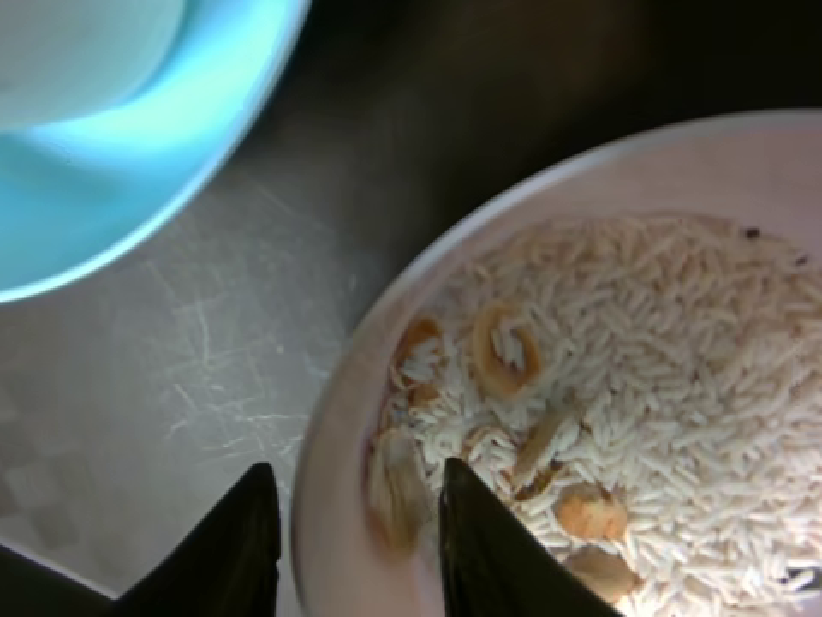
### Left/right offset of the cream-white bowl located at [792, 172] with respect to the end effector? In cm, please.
right: 7.4 centimetres

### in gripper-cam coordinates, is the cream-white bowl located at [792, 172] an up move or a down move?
up

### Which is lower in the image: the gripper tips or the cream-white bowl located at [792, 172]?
the gripper tips

